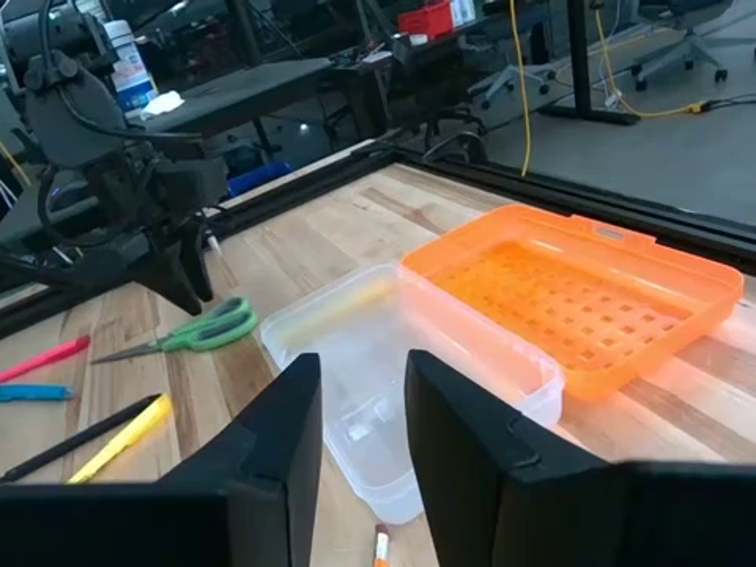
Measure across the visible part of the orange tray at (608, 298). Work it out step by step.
Physical span ≈ 22.8 cm
Edge pixels: (428, 244), (686, 345)
Apparent span = √((686 − 428)² + (345 − 244)²) = 277 px
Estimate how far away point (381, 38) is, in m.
2.607
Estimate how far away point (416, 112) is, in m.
3.645
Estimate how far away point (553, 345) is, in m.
0.344
